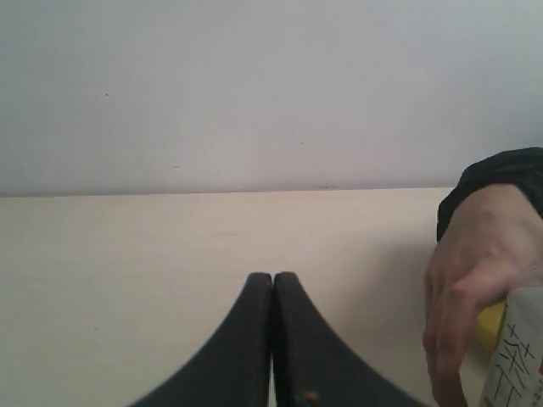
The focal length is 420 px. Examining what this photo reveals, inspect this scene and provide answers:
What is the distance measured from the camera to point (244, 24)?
1.981 ft

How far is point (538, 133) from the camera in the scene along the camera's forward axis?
2.352 feet

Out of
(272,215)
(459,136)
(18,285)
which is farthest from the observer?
(459,136)

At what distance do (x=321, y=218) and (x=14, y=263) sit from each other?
0.405 m

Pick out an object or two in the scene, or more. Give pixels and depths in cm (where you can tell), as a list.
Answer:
- white-labelled bottle (512,373)
- black cuff (492,174)
- yellow bottle (490,326): 39.8 cm

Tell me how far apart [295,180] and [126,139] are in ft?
0.937

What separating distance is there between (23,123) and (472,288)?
0.658 m

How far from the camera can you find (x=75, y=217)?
619 millimetres

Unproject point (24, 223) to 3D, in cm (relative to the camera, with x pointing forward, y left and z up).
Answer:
(60.3, 35.0, -5.2)

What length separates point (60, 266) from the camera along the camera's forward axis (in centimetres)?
50.7

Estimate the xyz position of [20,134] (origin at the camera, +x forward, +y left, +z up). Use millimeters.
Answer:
(656, 387, 82)

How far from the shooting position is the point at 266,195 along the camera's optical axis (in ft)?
2.272

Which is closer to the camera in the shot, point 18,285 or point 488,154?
point 18,285

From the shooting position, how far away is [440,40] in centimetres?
63.4

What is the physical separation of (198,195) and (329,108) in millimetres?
257

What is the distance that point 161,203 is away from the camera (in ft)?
2.182

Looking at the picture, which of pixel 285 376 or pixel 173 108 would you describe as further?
pixel 173 108

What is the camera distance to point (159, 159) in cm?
69.0
